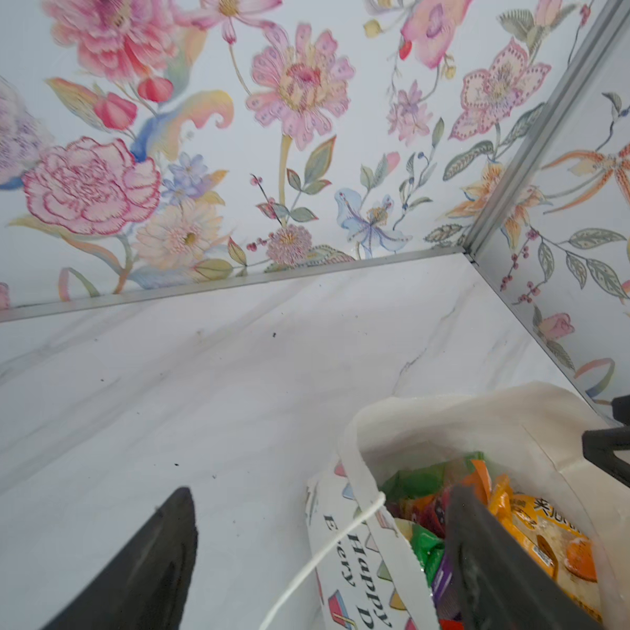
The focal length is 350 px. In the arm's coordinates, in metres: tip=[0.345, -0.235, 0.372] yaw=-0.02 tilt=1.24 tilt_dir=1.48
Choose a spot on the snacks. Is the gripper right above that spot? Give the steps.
Snacks: pixel (533, 534)
Where the gripper would land: (245, 629)
Offset right in the picture ≈ 0.184 m
Offset up in the picture ≈ 0.035 m
Picture right, in the arm's axes = (cos(yaw), sin(yaw)) = (cos(-0.02), sin(-0.02)) = (1.000, -0.020)
Picture up, in the arm's axes = (-sin(yaw), cos(yaw)) = (0.020, 1.000)
Move = offset right * picture right + offset up * picture up = 0.184 * (1.000, -0.020) + 0.035 * (0.020, 1.000) = (0.185, 0.031) m
Target = tip + move = (0.345, -0.235) + (0.185, 0.031) = (0.530, -0.204) m
Distance to move = sqrt(0.185^2 + 0.031^2) = 0.188 m
Lined up (within 0.02 m)? 0.188 >= 0.02, so no
